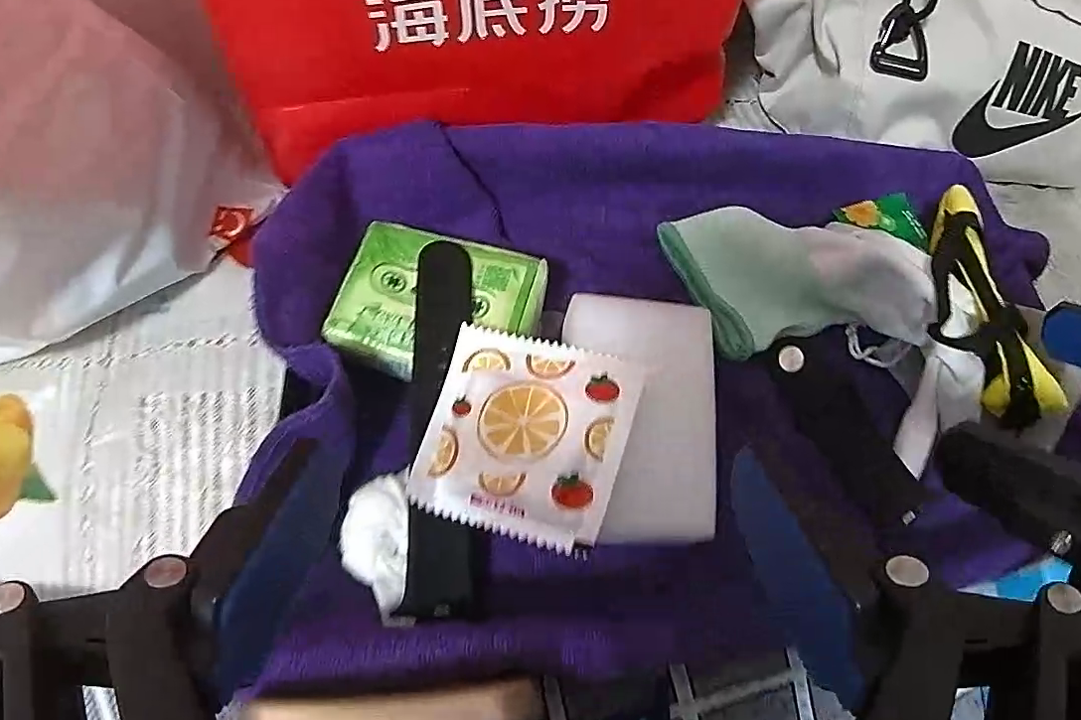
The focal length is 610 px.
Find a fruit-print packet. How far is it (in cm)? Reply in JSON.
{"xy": [521, 454], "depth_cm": 18.1}
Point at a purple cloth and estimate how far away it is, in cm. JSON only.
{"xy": [581, 199], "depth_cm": 27.5}
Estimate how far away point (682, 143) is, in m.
0.266
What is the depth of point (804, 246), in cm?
23.6
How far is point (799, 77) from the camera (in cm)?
29.2
